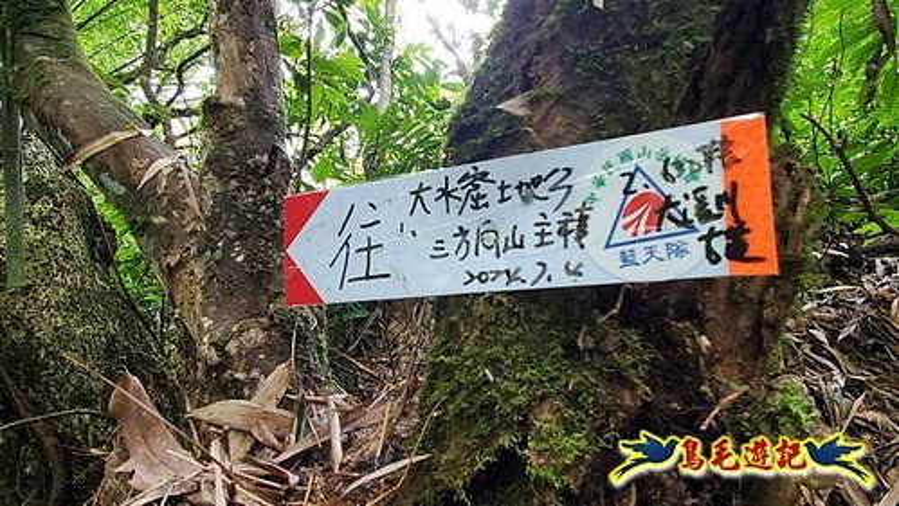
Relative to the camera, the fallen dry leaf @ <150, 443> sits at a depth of 743 mm.
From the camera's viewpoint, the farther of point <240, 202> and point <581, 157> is point <240, 202>.
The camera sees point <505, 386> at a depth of 647 mm.
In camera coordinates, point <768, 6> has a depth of 662 mm.
